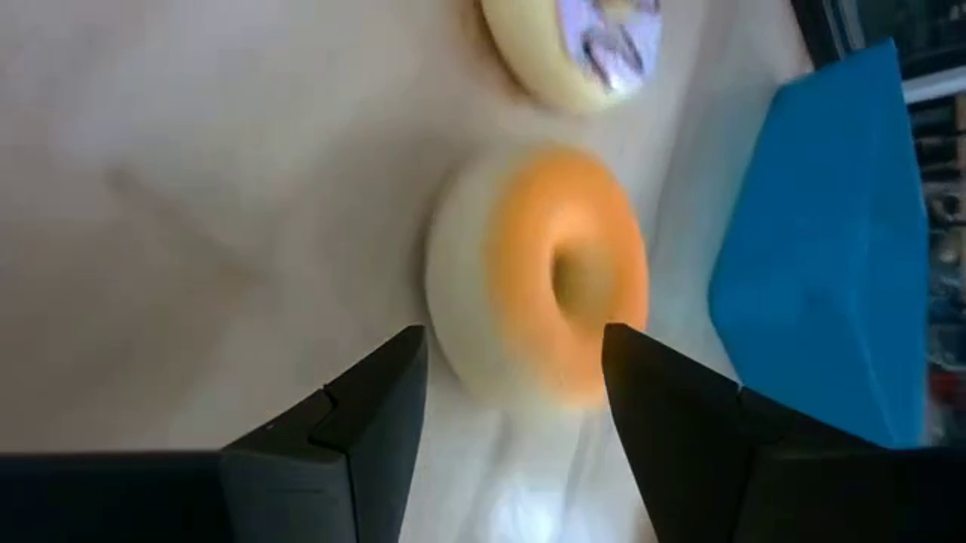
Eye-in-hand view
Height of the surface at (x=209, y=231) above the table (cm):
0.0
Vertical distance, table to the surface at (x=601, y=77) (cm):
2.6
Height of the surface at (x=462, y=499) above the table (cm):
0.0
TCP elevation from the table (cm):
3.9
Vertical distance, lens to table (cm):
11.1
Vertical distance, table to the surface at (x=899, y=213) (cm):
6.3
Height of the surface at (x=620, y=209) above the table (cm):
3.0
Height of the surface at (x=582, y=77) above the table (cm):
2.4
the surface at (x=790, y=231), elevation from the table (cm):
4.0
